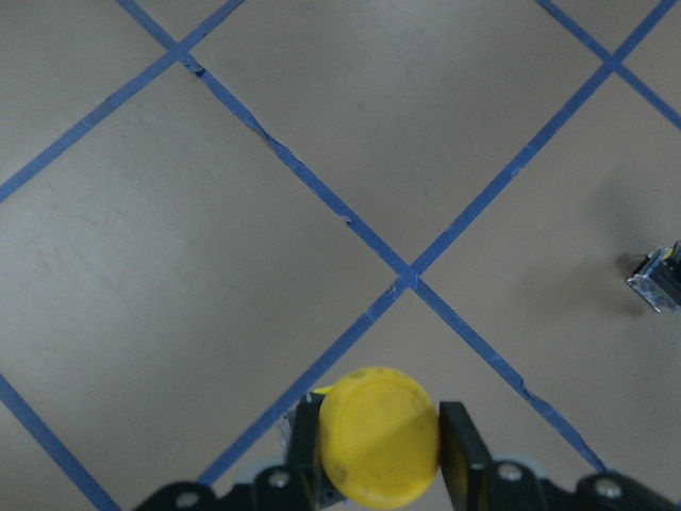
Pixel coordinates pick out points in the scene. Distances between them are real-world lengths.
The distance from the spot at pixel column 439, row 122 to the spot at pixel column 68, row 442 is 33.6 cm.
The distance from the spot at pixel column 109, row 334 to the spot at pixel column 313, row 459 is 25.2 cm.
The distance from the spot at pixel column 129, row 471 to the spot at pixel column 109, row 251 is 14.4 cm.
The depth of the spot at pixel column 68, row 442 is 31.6 cm.
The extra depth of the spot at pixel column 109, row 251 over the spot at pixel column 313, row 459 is 21.4 cm.
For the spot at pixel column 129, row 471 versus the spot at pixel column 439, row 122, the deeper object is the spot at pixel column 439, row 122.
